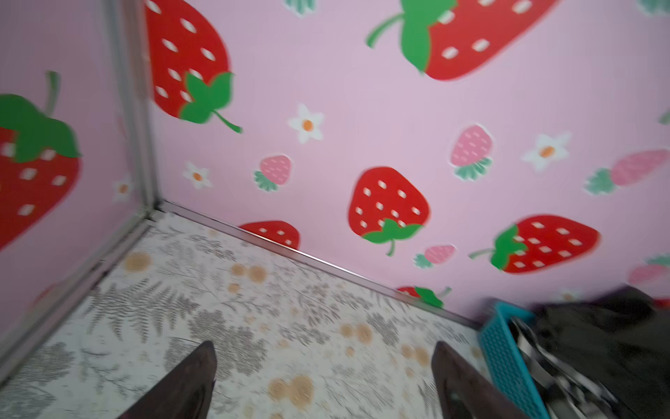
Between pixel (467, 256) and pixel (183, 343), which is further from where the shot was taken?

pixel (467, 256)

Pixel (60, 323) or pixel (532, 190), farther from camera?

pixel (532, 190)

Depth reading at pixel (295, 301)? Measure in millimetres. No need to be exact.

488 millimeters

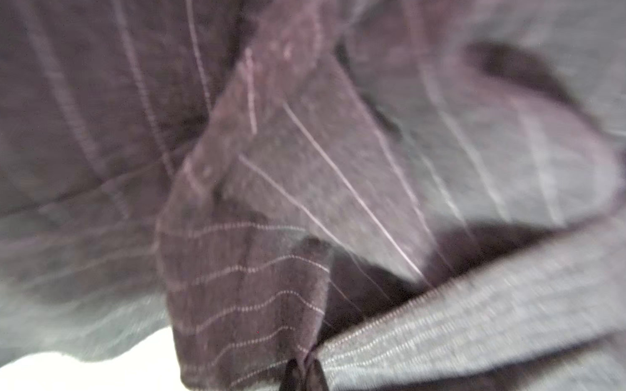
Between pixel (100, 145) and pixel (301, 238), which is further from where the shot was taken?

pixel (301, 238)

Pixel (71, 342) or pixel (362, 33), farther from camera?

pixel (71, 342)

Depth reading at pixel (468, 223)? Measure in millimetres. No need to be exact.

73 millimeters

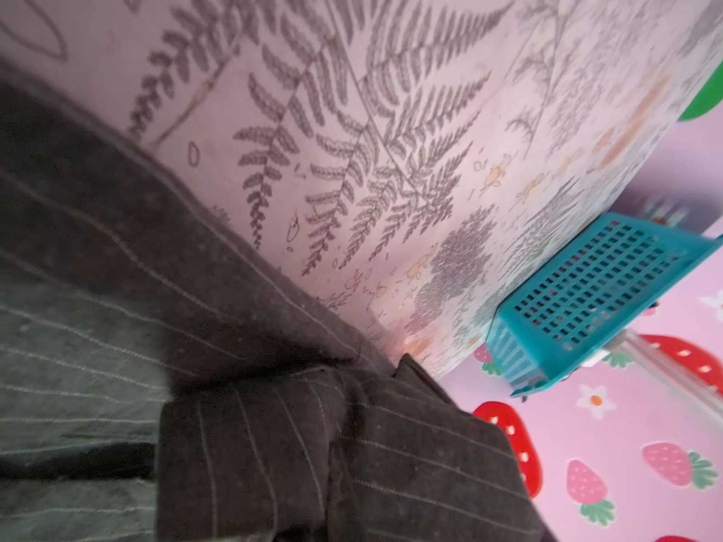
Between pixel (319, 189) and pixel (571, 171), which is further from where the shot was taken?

pixel (571, 171)

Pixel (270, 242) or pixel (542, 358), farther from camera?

pixel (542, 358)

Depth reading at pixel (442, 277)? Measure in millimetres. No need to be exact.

223 millimeters

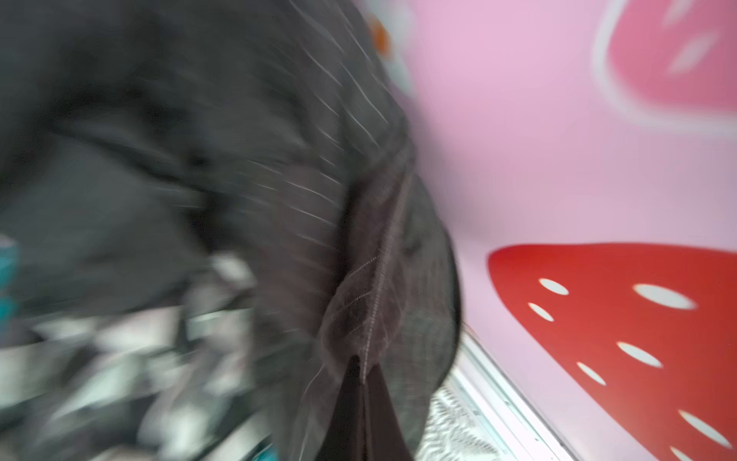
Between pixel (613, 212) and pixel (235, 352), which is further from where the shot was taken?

pixel (235, 352)

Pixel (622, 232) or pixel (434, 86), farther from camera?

pixel (434, 86)

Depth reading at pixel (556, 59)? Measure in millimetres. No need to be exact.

96 millimeters

